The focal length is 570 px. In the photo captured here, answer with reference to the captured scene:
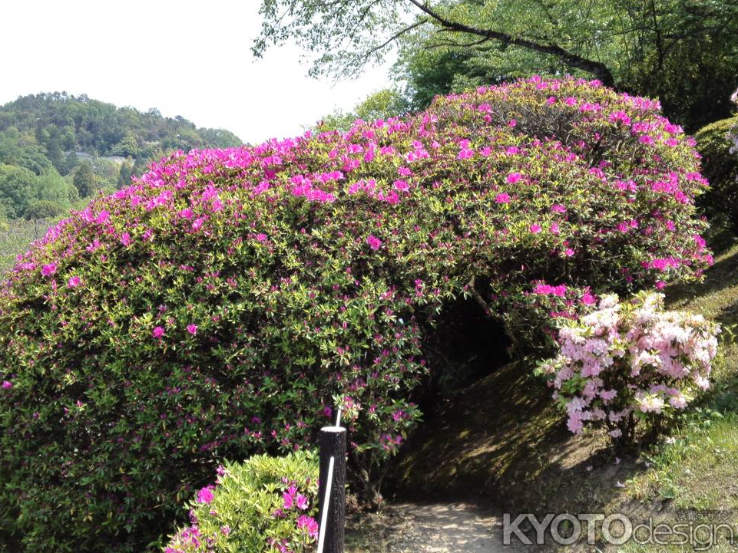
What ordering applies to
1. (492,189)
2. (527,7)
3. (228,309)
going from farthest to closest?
(527,7) > (492,189) > (228,309)

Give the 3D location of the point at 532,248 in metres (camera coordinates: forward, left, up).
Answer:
(4.13, -1.19, 0.21)

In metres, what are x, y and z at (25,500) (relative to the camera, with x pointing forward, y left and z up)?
(3.49, 2.11, -1.38)

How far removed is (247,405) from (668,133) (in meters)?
4.61

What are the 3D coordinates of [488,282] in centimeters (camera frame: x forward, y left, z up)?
(457, -96, -5)

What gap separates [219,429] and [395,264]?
1.52 meters

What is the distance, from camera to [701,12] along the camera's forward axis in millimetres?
10559

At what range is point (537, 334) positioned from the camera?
4.33m

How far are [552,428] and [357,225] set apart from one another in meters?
2.34

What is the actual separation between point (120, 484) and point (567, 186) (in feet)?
12.3

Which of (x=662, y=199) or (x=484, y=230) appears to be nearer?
(x=484, y=230)

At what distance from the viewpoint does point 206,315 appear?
350 cm

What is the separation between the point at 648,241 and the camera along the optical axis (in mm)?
4644

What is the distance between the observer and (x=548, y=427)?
4.64 m

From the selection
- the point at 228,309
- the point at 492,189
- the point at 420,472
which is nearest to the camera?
the point at 228,309

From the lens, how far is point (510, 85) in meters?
5.91

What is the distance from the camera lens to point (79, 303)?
3.73m

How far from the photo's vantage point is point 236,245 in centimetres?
369

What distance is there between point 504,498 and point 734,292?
329 centimetres

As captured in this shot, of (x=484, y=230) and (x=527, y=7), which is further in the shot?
(x=527, y=7)

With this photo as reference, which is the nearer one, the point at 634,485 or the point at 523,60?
the point at 634,485

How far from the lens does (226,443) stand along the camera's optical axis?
3452 mm

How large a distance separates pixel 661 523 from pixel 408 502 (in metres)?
2.04
